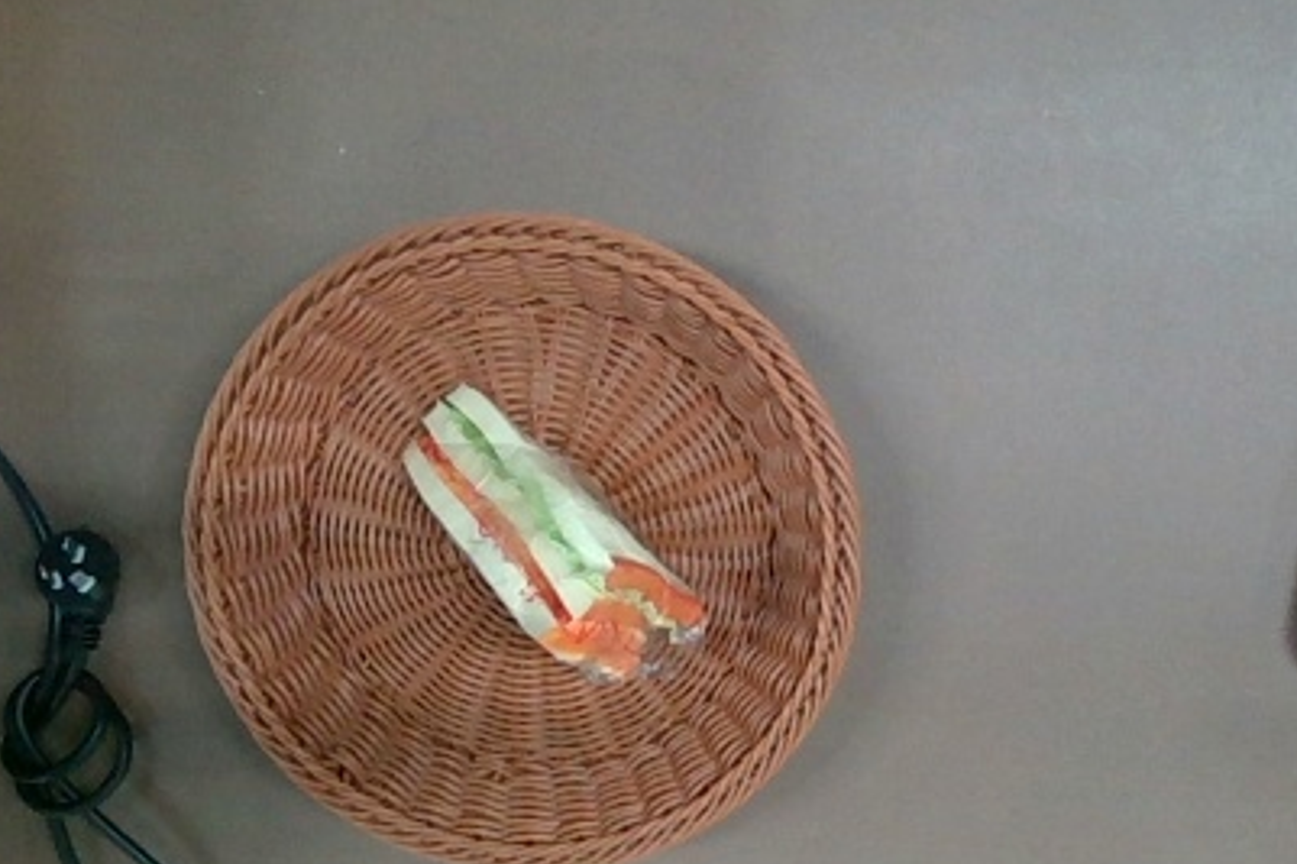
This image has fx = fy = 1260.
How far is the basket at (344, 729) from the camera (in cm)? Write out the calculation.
Actual span ≈ 29.4 cm
Opposite edges: (185, 545), (858, 545)
Span in the image = 858 - 185 = 673 px
Distance = focal length · actual span / span in the image = 1260 · 29.4 / 673 = 55.0 cm
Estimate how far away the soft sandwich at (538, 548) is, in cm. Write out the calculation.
Actual span ≈ 5.5 cm
Opposite edges: (494, 591), (592, 497)
Span in the image = √((592 - 494)² + (591 - 497)²) = 136 px
Distance = focal length · actual span / span in the image = 1260 · 5.5 / 136 = 51.0 cm
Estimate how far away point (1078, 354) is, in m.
0.586
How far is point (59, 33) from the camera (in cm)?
55.1
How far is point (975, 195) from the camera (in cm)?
57.1
